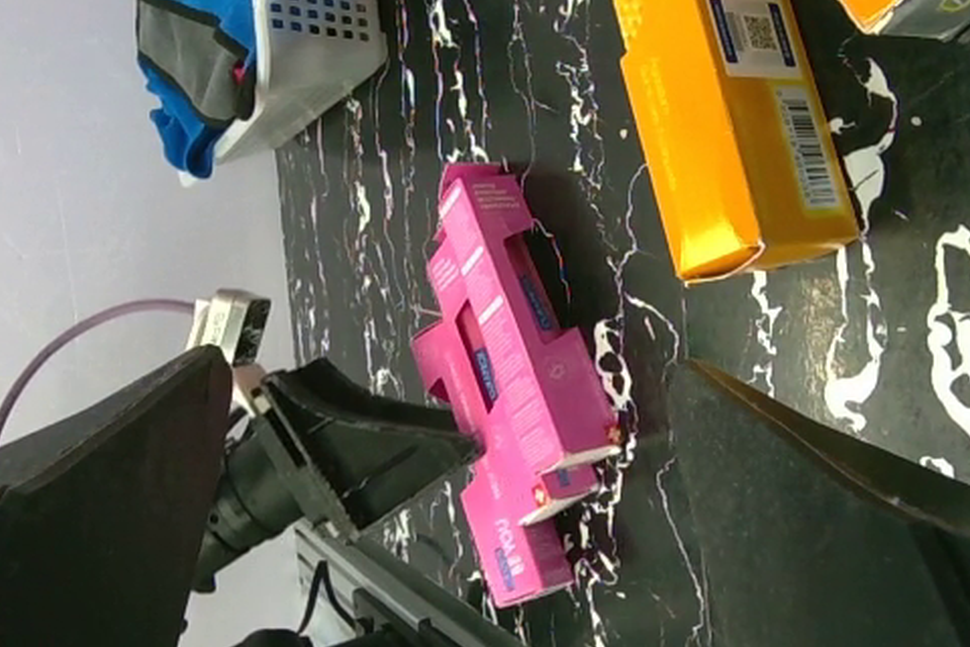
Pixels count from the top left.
The correct sideways move for the gripper to avoid the orange box at (736, 142) is to the left.
direction to move the pink box at (520, 557) to reach the white plastic bin at (318, 31), left or right: left
toward the orange box at (736, 142), the camera-relative depth direction for the pink box at (520, 557): closer
Pushing the orange box at (736, 142) to the white plastic bin at (318, 31) moves it, in depth from the camera, farther
